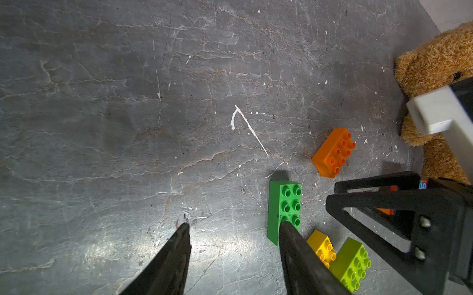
Longest visible extent of the adjoining orange brick seen at (330,157), in cm? Answer in JSON.
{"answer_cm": 6.6}

Depth estimate for the adjoining orange brick seen at (330,157), please. Use cm. Answer in JSON.
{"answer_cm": 21.6}

